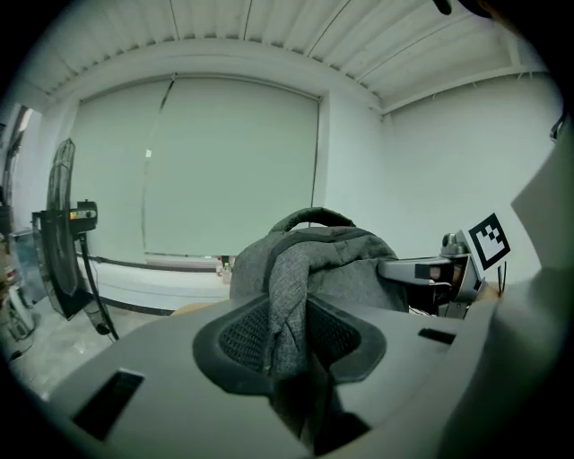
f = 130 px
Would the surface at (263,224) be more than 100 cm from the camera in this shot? Yep.
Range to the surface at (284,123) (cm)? About 142.6 cm.
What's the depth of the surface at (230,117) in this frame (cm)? About 121.3 cm.
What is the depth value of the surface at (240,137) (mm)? About 1290 mm.
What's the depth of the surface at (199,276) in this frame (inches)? About 53.4 in.
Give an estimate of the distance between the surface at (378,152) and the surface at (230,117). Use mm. About 2130 mm.
